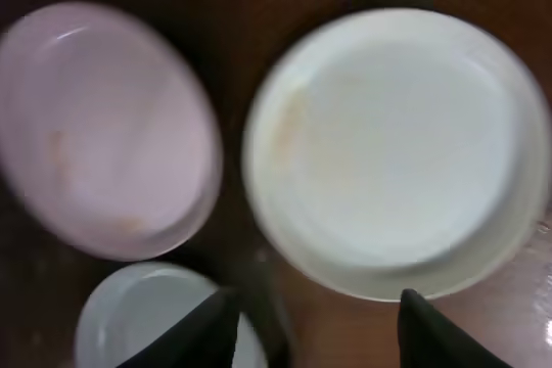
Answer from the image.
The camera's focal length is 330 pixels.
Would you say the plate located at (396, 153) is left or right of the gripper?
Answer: right
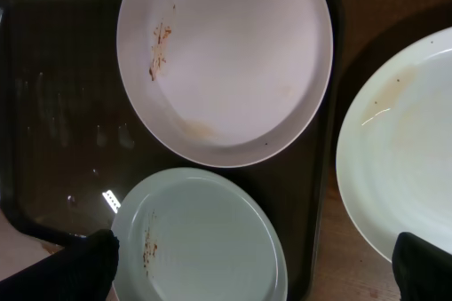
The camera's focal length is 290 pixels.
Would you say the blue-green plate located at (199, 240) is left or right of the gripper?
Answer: left
